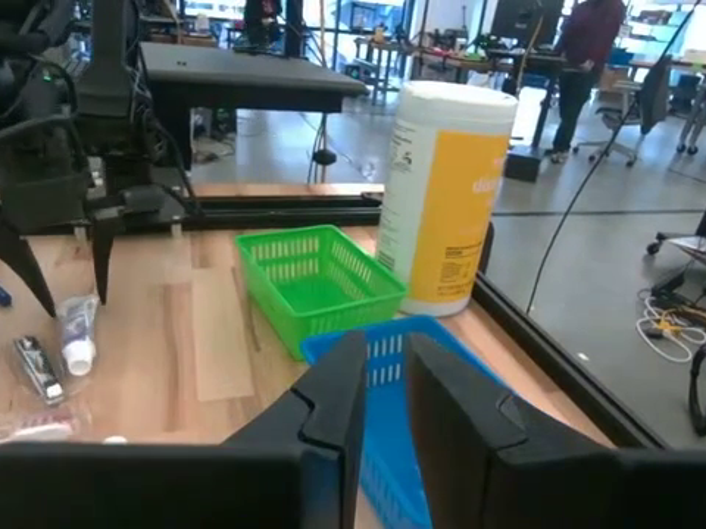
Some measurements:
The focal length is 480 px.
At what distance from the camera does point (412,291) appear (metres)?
0.467 metres
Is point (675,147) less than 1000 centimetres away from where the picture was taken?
yes
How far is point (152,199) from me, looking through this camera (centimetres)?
42.5 centimetres
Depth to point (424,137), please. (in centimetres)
40.7 centimetres
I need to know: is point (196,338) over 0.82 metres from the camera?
no
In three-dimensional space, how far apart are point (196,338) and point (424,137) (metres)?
0.260 metres
